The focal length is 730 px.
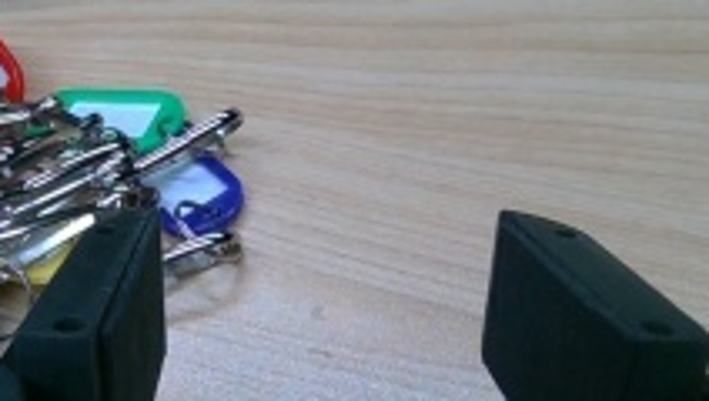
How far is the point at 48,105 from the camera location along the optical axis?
174 mm

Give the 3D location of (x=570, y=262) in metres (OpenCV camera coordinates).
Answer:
(0.025, 0.007, 0.089)

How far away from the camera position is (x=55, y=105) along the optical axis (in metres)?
0.175

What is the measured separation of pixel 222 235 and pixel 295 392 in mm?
36

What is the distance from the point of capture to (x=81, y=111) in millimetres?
182

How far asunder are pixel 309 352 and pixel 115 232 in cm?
6.2

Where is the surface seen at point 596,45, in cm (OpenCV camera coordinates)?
(6.4, -4.1, 20.7)

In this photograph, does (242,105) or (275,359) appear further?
(242,105)

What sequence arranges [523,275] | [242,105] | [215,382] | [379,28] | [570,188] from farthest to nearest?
[379,28]
[242,105]
[570,188]
[215,382]
[523,275]

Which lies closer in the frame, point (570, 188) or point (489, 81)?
point (570, 188)

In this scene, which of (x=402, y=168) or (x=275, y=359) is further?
(x=402, y=168)

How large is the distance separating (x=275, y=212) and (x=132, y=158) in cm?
3.5

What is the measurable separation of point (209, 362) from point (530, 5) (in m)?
0.142

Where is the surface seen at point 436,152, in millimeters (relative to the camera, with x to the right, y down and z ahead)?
(19, -11, 181)

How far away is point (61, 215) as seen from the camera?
152 millimetres

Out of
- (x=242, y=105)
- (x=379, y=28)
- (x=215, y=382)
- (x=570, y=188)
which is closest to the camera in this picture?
(x=215, y=382)

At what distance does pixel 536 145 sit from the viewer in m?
0.182

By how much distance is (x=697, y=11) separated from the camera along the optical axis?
0.707ft

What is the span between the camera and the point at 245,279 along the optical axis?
0.156 metres

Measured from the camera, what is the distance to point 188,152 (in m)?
0.167

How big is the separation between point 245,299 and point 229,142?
0.049 m

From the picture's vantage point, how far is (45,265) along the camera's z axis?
14.6 cm

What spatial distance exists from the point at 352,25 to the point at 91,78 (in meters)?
0.077
